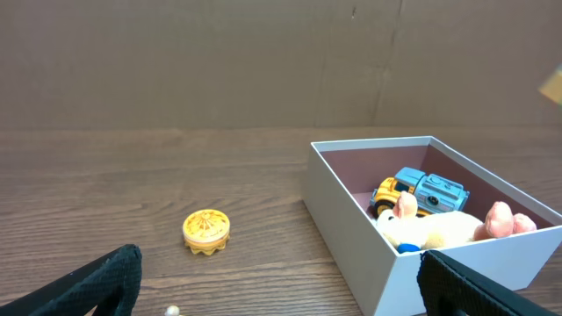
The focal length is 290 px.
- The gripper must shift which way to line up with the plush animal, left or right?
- Right.
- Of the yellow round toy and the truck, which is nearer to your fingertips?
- The yellow round toy.
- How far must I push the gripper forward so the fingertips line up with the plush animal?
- Roughly 157 millimeters.
